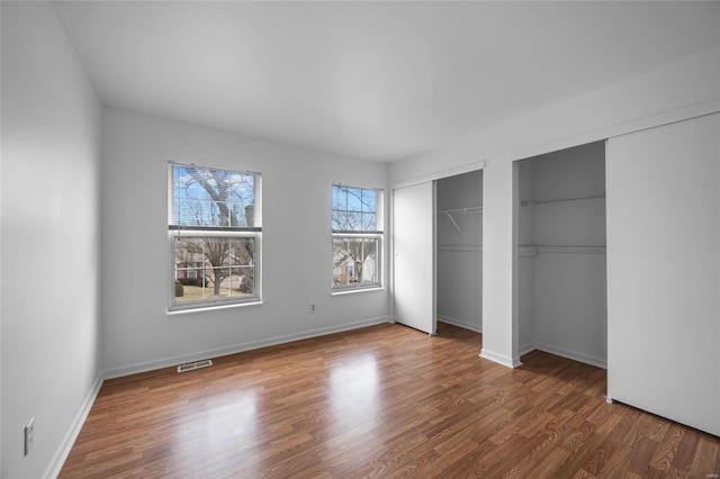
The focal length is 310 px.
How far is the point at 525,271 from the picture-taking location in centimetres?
366

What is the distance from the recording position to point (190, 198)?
11.0 ft

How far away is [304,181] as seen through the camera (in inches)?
162

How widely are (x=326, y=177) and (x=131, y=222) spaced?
2.31 meters

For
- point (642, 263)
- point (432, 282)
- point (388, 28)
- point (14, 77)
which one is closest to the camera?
point (14, 77)

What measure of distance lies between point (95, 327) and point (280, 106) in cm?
252

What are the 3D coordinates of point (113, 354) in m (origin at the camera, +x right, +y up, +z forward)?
(-2.35, -1.10, 2.93)

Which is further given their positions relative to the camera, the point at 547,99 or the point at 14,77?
the point at 547,99

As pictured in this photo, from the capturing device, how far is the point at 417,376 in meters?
2.97

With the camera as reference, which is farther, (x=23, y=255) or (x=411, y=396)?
(x=411, y=396)

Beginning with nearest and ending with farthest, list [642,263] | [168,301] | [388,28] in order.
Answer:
1. [388,28]
2. [642,263]
3. [168,301]

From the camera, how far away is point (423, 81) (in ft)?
8.03

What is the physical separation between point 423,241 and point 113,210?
11.7 feet

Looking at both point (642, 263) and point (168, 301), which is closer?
point (642, 263)

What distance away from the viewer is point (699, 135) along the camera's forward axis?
2092mm

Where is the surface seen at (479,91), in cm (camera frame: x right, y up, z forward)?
(102, 125, 261)

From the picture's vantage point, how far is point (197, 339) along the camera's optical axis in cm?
336

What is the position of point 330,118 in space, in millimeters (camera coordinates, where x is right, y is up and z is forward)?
(-306, 1240, 3158)

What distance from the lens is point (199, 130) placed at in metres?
3.38

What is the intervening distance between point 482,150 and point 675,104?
5.17ft

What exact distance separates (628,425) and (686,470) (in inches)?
17.0

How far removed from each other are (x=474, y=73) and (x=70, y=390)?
355cm

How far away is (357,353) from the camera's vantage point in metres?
3.54
